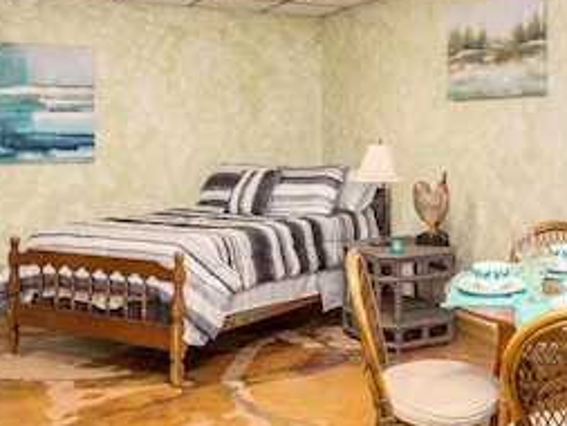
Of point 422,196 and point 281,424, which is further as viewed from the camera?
point 422,196

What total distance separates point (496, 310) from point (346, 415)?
4.85ft

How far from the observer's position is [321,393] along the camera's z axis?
3914mm

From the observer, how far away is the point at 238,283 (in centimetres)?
447

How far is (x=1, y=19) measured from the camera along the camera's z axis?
19.1 ft

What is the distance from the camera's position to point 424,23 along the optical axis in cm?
503

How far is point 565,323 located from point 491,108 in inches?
115

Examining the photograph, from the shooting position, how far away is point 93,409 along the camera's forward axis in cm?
392

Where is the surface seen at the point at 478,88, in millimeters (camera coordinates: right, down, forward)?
(1265, -804, 4492)

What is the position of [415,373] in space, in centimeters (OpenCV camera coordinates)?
(49, 57, 266)

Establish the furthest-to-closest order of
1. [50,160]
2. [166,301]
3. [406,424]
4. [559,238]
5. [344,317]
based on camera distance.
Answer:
[50,160] → [344,317] → [166,301] → [559,238] → [406,424]

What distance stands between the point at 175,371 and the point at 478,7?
9.24 feet

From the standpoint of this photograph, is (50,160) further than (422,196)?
Yes

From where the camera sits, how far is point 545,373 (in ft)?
6.10

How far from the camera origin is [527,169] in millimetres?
4158

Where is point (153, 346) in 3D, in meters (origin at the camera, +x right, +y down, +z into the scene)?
(-0.68, 0.72, 4.32)

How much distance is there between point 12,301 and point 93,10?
96.2 inches

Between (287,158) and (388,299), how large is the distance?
234 cm

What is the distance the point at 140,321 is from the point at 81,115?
2.36 meters

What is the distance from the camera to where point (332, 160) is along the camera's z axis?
6641 mm

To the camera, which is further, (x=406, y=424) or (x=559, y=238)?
(x=559, y=238)

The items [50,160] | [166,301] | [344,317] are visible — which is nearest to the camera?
[166,301]

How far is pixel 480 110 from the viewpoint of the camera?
178 inches
